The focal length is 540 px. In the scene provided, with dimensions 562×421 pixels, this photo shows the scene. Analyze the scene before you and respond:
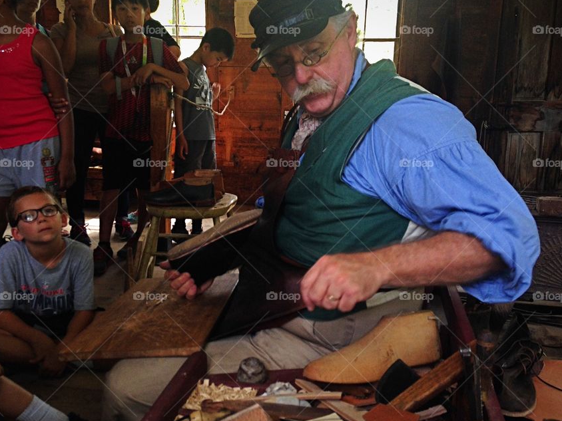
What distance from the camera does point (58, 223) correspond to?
268cm

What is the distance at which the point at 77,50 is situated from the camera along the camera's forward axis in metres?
4.32

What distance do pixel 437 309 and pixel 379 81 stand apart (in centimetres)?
75

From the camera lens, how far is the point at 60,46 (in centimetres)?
429

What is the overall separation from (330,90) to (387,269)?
0.70 m

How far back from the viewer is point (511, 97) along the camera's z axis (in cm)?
532

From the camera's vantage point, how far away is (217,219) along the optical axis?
3811mm

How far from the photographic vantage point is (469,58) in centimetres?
652

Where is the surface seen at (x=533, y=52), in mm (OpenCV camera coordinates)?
(2425, -1520, 5215)

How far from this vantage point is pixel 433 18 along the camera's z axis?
6.47 metres

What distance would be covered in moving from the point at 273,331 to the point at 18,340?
162 centimetres

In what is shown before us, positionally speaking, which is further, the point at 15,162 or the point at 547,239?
the point at 547,239

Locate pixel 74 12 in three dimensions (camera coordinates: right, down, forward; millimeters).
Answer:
(-1649, -1582, 4258)

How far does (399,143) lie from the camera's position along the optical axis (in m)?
1.34

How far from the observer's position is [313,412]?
4.18ft

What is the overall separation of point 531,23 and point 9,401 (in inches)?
207

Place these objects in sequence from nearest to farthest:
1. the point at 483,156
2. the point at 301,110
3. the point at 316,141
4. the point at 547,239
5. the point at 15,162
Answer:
the point at 483,156 < the point at 316,141 < the point at 301,110 < the point at 15,162 < the point at 547,239

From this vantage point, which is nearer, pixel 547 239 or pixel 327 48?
pixel 327 48

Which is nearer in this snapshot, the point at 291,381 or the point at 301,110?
the point at 291,381

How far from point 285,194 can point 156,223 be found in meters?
2.06

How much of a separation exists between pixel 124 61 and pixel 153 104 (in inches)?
28.1

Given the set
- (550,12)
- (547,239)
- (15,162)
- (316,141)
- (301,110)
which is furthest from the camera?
(550,12)

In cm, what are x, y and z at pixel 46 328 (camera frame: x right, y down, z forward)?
(-122, 62, 280)
